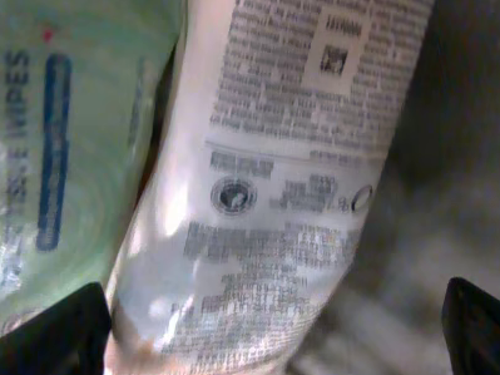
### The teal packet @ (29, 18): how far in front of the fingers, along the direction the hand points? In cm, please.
About 1.0 cm along the axis.

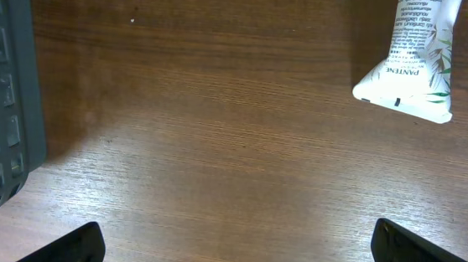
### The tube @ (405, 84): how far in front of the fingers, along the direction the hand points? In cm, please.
About 13.2 cm along the axis.

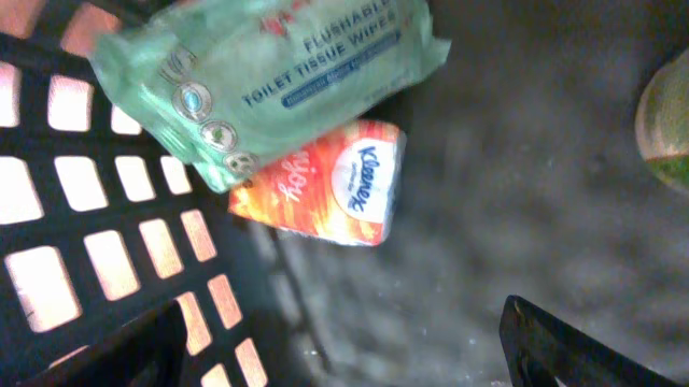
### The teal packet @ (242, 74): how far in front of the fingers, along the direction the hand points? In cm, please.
About 5.4 cm along the axis.

